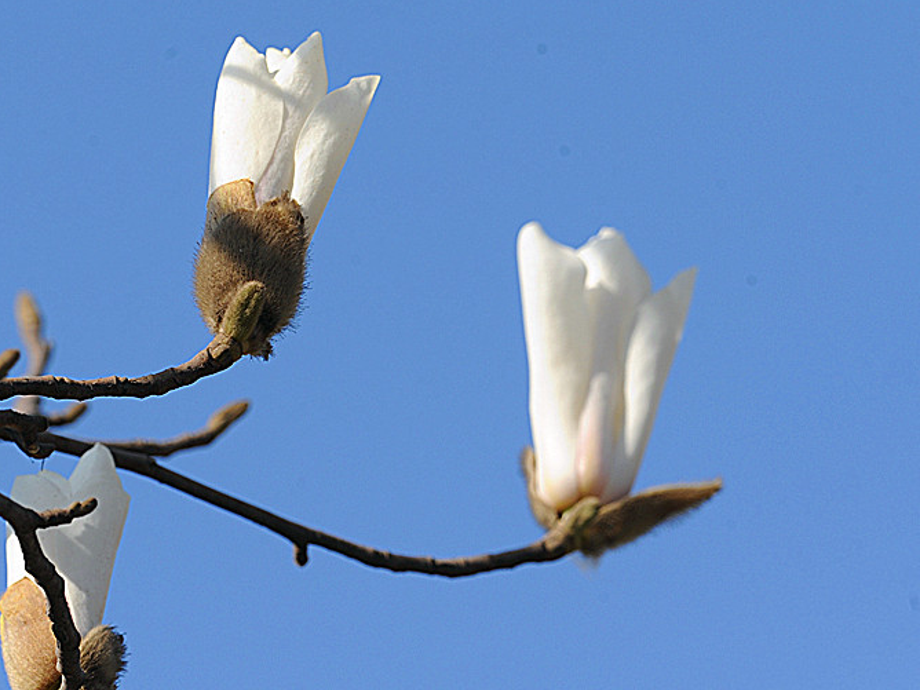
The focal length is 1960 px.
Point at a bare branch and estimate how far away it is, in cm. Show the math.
Position in the image: (325, 540)
Opposite edges: (44, 441), (577, 548)
Size in the image = √((577 - 44)² + (548 - 441)²) = 544 px
True size ≈ 11.4 cm
Distance from the camera = focal length · true size / size in the image = 1960 · 11.4 / 544 = 41.1 cm
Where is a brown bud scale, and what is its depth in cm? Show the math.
Position in the image: (251, 259)
Opposite edges: (247, 179), (254, 354)
Size in the image = √((254 - 247)² + (354 - 179)²) = 175 px
True size ≈ 3.9 cm
Distance from the camera = focal length · true size / size in the image = 1960 · 3.9 / 175 = 43.7 cm
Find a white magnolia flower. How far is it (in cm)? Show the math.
Position in the image: (592, 361)
Opposite edges: (590, 496), (603, 229)
Size in the image = √((603 - 590)² + (496 - 229)²) = 267 px
True size ≈ 5.2 cm
Distance from the camera = focal length · true size / size in the image = 1960 · 5.2 / 267 = 38.2 cm
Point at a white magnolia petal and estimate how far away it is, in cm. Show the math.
Position in the image: (554, 357)
Opposite edges: (535, 222), (562, 508)
Size in the image = √((562 - 535)² + (508 - 222)²) = 287 px
True size ≈ 5.5 cm
Distance from the camera = focal length · true size / size in the image = 1960 · 5.5 / 287 = 37.6 cm
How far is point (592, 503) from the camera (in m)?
0.376
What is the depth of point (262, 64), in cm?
46.4
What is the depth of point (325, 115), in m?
0.454
